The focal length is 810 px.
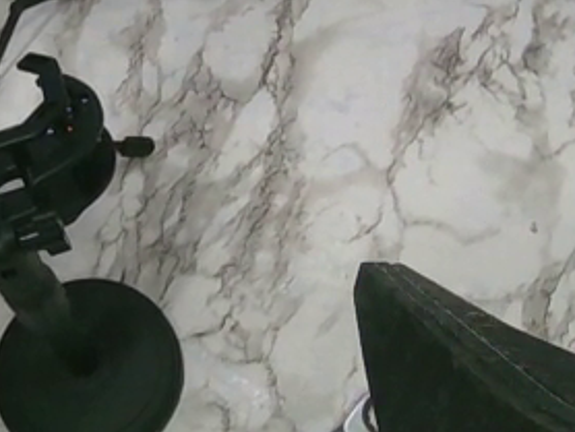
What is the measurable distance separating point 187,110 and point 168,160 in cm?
4.1

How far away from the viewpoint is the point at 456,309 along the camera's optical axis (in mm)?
120

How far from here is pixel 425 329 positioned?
11.8 centimetres

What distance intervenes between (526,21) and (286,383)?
1.011ft

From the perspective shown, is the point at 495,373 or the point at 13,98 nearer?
the point at 495,373

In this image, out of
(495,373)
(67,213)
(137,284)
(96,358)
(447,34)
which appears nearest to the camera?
(495,373)

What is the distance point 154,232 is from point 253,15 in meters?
0.18

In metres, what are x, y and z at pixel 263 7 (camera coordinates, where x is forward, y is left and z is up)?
(0.588, 0.018, 0.152)

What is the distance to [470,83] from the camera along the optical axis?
56.4 centimetres

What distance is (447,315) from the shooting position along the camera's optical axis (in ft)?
0.39

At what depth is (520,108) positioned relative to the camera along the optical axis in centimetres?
55.7

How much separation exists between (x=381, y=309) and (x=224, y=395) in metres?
0.34

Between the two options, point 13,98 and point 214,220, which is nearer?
point 214,220

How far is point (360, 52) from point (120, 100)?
17.0cm

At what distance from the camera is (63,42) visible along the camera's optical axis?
22.38 inches

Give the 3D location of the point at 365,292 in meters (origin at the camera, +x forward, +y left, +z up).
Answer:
(0.151, -0.013, -0.014)

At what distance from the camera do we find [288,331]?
483 millimetres

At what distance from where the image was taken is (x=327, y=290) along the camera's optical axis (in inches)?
19.50

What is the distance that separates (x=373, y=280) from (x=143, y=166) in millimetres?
401

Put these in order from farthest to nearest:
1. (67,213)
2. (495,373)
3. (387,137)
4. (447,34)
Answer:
(447,34), (387,137), (67,213), (495,373)

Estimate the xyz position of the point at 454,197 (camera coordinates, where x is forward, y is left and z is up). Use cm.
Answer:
(52.7, -10.2, 1.2)

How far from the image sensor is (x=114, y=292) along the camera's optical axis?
47.6 centimetres

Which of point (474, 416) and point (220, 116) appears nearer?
point (474, 416)
